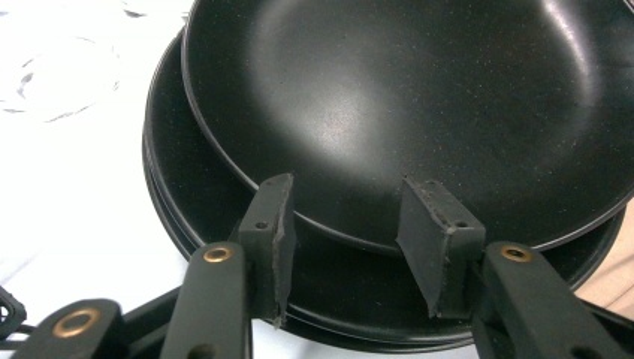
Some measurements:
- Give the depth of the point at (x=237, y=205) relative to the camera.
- It's about 11.0 cm away.
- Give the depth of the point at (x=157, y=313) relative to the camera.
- It's about 6.3 cm away.
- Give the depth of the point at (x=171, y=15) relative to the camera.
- It's about 21.5 cm away.
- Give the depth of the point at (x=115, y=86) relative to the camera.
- It's about 18.5 cm away.
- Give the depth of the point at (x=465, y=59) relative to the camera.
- It's about 17.5 cm away.
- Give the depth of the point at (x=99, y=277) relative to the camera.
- It's about 13.5 cm away.
